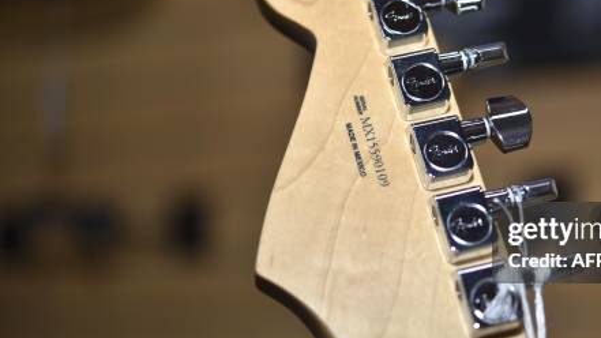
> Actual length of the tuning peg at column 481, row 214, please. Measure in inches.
1.6
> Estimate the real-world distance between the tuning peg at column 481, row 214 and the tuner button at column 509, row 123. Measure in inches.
1.3
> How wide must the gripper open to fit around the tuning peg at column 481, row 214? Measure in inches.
0.8
